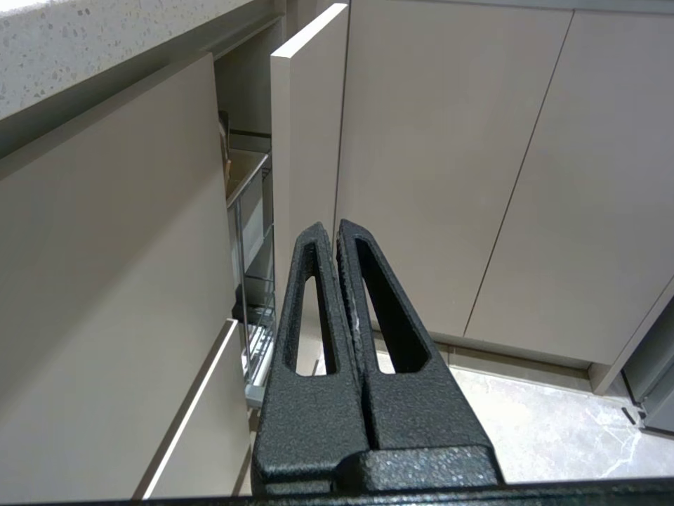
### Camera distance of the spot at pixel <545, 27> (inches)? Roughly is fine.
It's 27 inches away.

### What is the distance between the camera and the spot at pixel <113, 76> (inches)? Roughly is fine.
It's 11 inches away.

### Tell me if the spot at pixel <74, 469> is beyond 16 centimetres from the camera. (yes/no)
yes

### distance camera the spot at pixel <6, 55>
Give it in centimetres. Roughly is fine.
The camera is 17 centimetres from the spot at pixel <6, 55>.

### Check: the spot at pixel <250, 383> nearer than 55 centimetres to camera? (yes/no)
no

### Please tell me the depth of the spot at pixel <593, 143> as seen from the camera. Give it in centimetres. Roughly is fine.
I'd estimate 76 centimetres.

